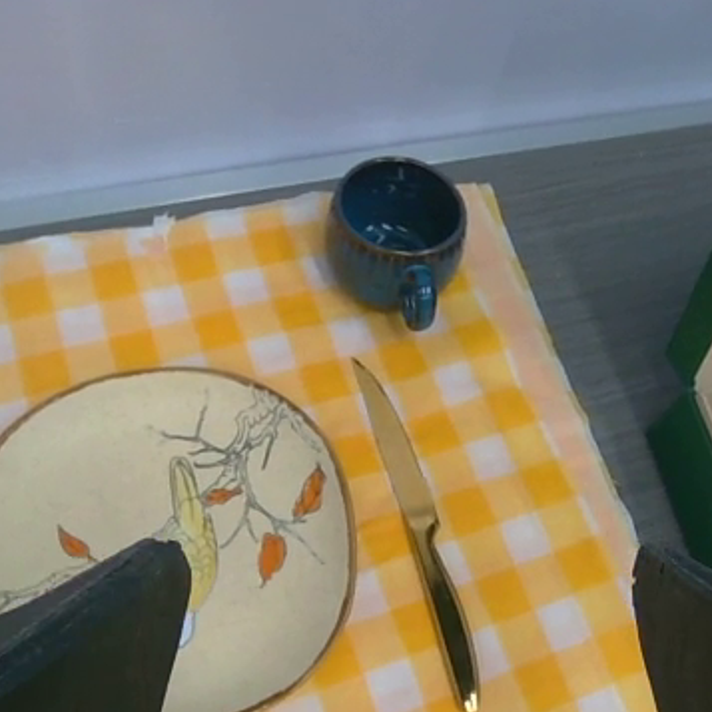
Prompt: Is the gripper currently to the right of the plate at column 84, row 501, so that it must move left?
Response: Yes

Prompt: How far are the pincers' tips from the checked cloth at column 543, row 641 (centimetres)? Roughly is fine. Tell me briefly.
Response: 29 centimetres away.

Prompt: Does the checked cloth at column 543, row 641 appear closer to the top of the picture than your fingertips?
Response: No.

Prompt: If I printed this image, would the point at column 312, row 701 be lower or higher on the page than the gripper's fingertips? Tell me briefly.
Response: The point at column 312, row 701 is lower in the image.

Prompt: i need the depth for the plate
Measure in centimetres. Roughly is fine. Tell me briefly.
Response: 41 centimetres from the camera.

